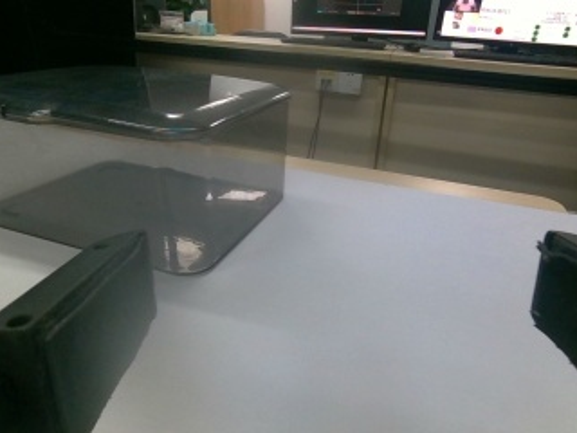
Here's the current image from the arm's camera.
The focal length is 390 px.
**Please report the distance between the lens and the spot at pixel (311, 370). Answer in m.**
0.200

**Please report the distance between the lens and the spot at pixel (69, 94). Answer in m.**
0.274

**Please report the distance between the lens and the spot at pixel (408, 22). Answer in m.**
1.601

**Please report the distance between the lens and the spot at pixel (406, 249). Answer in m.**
0.304

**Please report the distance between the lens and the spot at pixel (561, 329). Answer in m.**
0.076

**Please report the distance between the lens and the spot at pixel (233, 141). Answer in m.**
0.262

